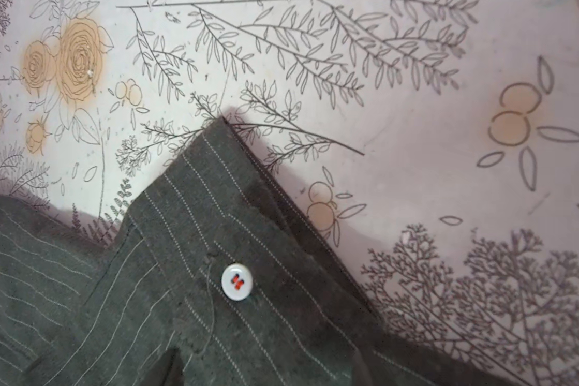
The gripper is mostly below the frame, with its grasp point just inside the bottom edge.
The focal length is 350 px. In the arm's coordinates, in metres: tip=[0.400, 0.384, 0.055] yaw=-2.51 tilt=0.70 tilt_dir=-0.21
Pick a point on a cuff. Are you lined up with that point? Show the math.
Cuff: pixel (196, 202)
Spot straight below the gripper: (296, 340)
Error right in the image ≈ -0.045 m
Error up in the image ≈ 0.042 m
Image right, in the arm's axes = (cos(yaw), sin(yaw)) = (cos(-2.51), sin(-2.51)) = (-0.807, -0.590)
Image up, in the arm's axes = (-sin(yaw), cos(yaw)) = (0.590, -0.807)
Move = error right × image right + error up × image up = -0.045 × (-0.807, -0.590) + 0.042 × (0.590, -0.807) = (0.061, -0.007) m
Goal = tip + move = (0.400, 0.384) + (0.061, -0.007) = (0.461, 0.377) m
Length of the move = √(0.061² + (-0.007)²) = 0.061 m
Lined up (within 0.02 m)? 0.061 ≥ 0.02, so no
